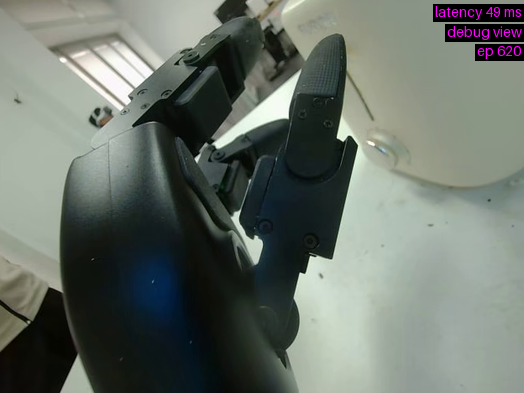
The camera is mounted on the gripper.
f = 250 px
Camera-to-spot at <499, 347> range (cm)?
11.2 centimetres
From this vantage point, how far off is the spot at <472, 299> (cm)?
13.0 centimetres
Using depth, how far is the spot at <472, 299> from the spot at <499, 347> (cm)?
2.4 centimetres
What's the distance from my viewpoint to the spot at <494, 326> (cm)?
11.8 centimetres
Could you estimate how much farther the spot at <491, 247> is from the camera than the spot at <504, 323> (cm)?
2.3 centimetres
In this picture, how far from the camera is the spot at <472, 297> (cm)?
13.1 centimetres
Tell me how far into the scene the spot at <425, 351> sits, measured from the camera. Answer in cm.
12.9 centimetres
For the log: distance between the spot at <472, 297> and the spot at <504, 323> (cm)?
1.7 centimetres
